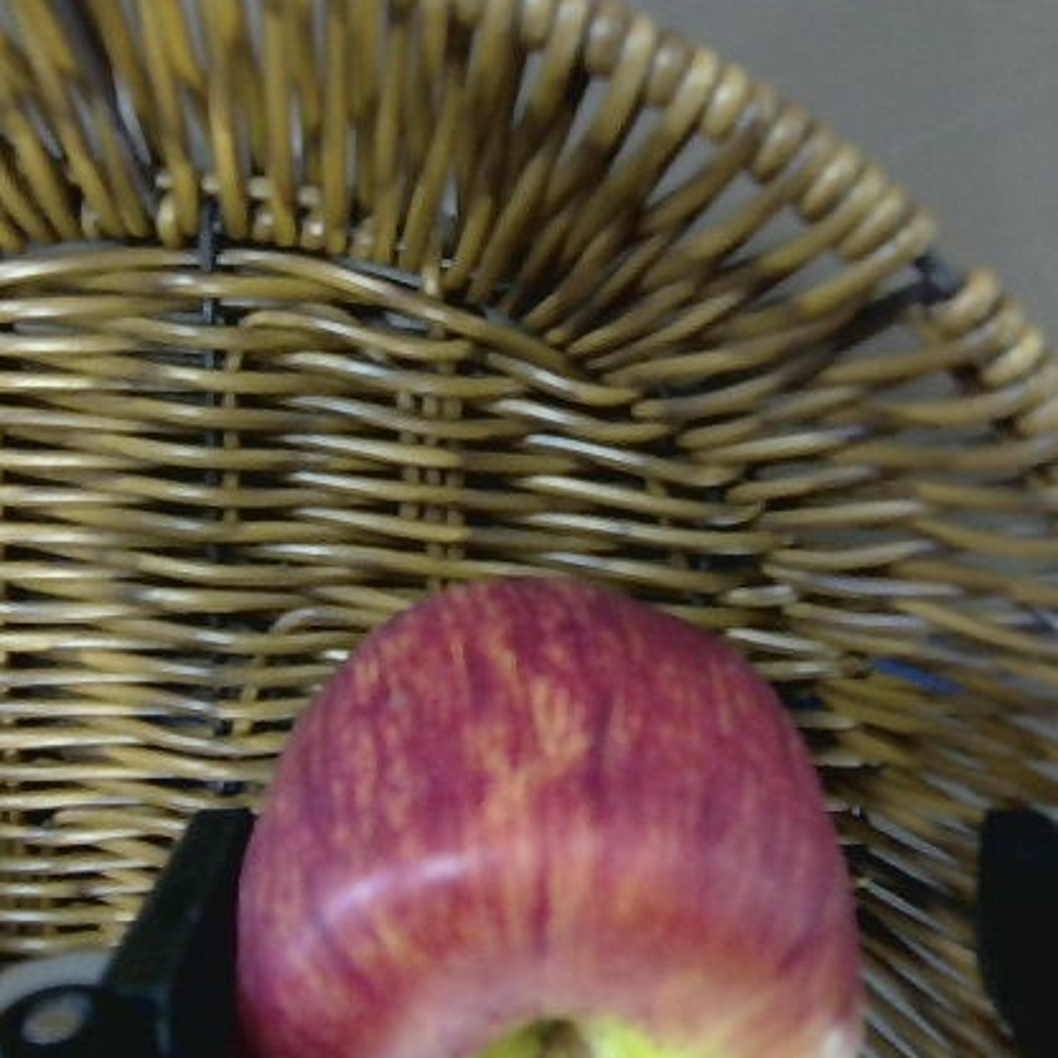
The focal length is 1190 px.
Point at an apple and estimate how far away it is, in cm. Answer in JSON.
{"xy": [548, 843], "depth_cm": 11.0}
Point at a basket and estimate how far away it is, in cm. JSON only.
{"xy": [192, 275], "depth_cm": 15.3}
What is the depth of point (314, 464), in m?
0.162
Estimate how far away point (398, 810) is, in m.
0.114
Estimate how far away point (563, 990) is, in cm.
11.0
